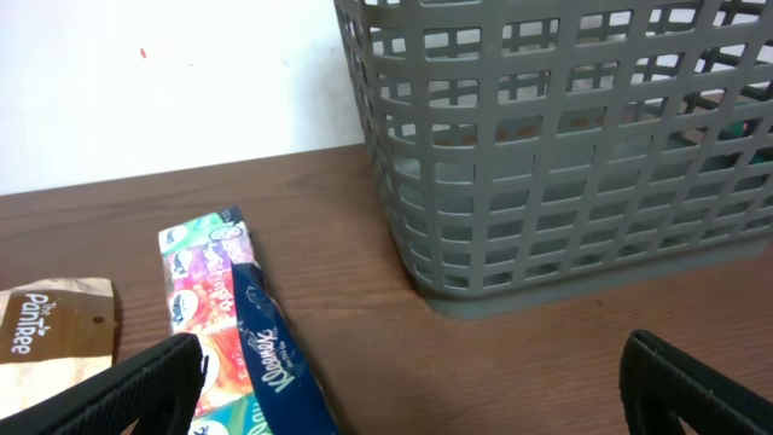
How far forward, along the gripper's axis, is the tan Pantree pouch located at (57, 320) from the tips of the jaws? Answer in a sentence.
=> The approach-axis offset between the TCP and the tan Pantree pouch located at (57, 320) is 0.16 meters.
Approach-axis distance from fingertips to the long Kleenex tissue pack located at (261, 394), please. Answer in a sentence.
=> To be level with the long Kleenex tissue pack located at (261, 394), the gripper must still advance 0.07 meters.
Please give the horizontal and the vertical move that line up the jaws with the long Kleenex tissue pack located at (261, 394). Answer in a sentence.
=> Relative to where the gripper currently aims, the long Kleenex tissue pack located at (261, 394) lies 0.07 meters left and 0.10 meters down.
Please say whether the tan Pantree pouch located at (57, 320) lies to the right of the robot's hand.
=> no
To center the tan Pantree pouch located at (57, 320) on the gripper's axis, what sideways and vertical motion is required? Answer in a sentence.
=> The sideways and vertical offset from the gripper's axis to the tan Pantree pouch located at (57, 320) is 0.26 meters left and 0.13 meters down.
